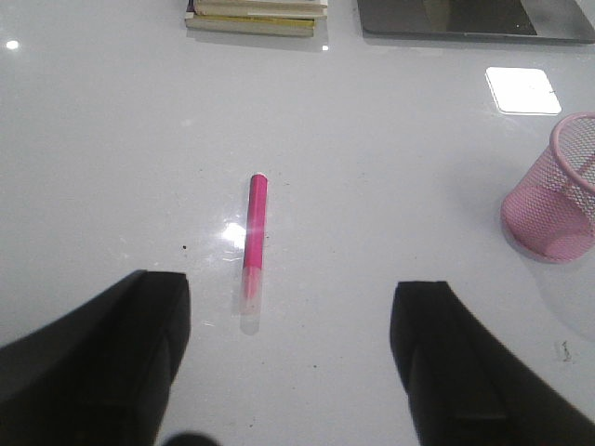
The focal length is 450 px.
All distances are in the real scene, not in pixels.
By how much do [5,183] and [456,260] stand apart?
397 mm

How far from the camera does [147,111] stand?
0.464 m

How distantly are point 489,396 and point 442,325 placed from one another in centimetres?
1.9

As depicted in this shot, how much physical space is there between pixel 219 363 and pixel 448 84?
390 mm

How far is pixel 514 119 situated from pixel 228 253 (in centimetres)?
34.1

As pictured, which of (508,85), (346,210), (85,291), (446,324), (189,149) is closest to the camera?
(446,324)

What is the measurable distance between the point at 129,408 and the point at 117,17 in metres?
0.572

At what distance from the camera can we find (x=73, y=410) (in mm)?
73

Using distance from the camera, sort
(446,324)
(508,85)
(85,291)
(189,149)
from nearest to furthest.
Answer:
1. (446,324)
2. (85,291)
3. (189,149)
4. (508,85)

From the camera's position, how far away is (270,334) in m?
0.343

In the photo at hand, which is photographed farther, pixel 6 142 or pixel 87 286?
pixel 6 142

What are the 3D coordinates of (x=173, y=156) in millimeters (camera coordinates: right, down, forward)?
(-119, -44, 434)

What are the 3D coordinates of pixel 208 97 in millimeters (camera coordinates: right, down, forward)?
(-95, -111, 483)

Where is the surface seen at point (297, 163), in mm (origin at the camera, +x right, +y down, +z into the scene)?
(0, -38, 440)

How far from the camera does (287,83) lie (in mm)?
505

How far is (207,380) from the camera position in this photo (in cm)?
32.1

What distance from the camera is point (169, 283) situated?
105 millimetres

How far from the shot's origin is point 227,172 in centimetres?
42.7

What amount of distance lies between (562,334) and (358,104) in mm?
286

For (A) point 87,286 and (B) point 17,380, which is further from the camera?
(A) point 87,286

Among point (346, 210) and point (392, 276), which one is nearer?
point (392, 276)

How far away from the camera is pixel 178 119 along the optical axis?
1.514 ft

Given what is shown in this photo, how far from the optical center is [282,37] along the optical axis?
549 mm
